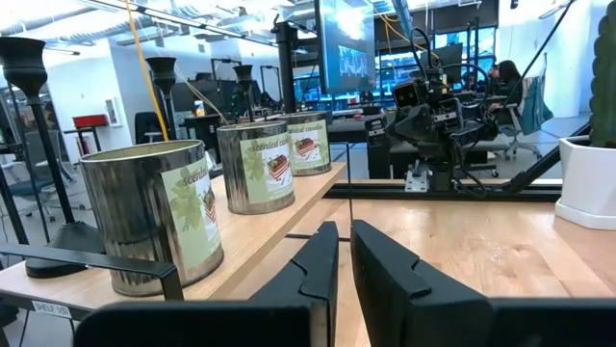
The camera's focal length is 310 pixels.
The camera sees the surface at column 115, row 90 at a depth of 4.5 meters.
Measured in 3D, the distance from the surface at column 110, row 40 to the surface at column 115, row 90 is 0.7 meters.
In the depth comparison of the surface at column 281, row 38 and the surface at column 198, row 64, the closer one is the surface at column 281, row 38.
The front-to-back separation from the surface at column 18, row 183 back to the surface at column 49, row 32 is 0.8 meters.
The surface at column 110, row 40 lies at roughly 4.4 meters from the camera.
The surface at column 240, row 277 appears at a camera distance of 0.2 meters.
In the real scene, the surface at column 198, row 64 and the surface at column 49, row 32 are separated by 2.0 meters, point to point.
